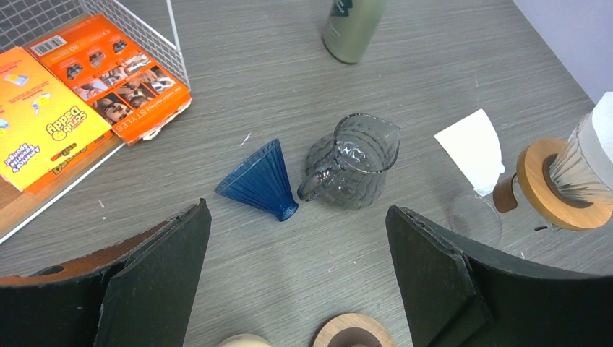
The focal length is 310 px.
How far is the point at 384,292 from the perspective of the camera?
14.96 inches

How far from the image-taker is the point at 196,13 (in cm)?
50.1

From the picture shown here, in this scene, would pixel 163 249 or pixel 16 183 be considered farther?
pixel 16 183

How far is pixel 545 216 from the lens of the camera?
0.305 m

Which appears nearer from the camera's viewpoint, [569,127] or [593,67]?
[569,127]

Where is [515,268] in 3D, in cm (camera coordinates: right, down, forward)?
(4.9, 2.2, 7.2)

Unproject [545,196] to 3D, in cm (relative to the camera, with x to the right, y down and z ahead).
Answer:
(23.4, 2.2, 30.3)

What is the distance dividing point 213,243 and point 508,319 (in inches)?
13.38

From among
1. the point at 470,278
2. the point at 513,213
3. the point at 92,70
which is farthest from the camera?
the point at 92,70

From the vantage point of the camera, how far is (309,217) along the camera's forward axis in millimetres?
400

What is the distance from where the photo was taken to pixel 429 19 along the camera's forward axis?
2.010 ft

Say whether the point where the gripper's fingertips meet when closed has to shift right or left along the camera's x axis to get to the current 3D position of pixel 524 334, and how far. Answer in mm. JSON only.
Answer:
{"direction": "right", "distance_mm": 46}

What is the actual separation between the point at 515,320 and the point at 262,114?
1.367 ft

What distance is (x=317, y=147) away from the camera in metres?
0.396

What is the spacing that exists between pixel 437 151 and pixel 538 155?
16.6 centimetres

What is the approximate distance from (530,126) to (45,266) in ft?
2.395

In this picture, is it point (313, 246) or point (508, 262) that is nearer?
point (508, 262)

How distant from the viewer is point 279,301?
13.89 inches

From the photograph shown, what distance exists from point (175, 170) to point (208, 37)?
0.753 feet

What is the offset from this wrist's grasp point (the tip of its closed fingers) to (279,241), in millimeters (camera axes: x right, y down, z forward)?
(-30, 64, 231)

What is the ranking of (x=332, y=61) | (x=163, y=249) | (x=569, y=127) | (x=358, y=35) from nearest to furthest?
(x=163, y=249) → (x=358, y=35) → (x=332, y=61) → (x=569, y=127)

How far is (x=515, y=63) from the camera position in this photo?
611 millimetres

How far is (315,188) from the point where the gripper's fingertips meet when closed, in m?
0.197

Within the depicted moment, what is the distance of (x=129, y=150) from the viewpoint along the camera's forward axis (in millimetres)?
388

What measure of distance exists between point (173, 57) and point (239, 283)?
28.2 centimetres

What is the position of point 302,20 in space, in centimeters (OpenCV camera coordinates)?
(-0.7, -26.7, 54.2)

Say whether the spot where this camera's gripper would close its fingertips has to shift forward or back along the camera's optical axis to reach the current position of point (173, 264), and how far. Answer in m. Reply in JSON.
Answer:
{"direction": "back", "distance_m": 0.043}
